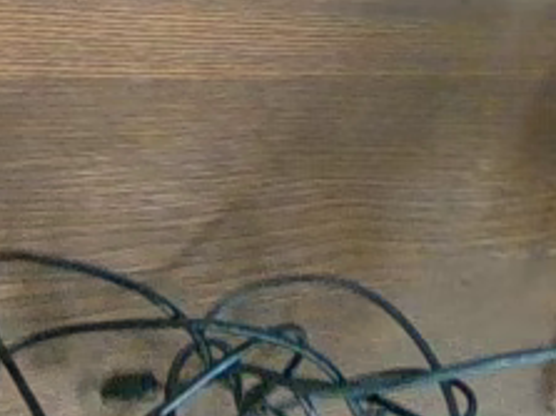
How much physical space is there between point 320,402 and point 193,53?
172mm

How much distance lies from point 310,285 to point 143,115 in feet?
0.363

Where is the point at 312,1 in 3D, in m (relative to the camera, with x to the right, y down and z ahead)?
(0.017, -0.103, 0.409)

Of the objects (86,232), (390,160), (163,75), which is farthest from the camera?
(390,160)

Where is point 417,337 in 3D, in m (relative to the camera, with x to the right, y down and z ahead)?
(0.071, 0.066, 0.411)

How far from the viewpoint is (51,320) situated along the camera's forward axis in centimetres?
32.1

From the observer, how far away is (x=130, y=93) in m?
0.352

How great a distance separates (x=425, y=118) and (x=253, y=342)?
0.518ft

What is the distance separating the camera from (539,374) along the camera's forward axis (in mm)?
450

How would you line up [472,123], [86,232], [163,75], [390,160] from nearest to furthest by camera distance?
1. [86,232]
2. [163,75]
3. [390,160]
4. [472,123]

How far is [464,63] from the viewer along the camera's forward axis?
1.496ft

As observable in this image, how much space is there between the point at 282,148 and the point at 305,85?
35 mm

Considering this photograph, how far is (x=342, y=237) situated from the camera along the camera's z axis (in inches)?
15.64

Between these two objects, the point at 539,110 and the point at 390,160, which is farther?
the point at 539,110

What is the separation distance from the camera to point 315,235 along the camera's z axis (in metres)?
0.389

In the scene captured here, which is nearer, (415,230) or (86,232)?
(86,232)

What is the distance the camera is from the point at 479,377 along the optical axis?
428mm

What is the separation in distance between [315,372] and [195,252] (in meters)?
0.081

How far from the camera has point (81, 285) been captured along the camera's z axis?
329 millimetres

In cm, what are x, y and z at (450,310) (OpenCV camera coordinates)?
(9.0, 5.4, 42.5)

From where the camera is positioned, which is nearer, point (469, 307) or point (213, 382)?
point (213, 382)

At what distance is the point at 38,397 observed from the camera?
0.313m

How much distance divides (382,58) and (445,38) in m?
0.047
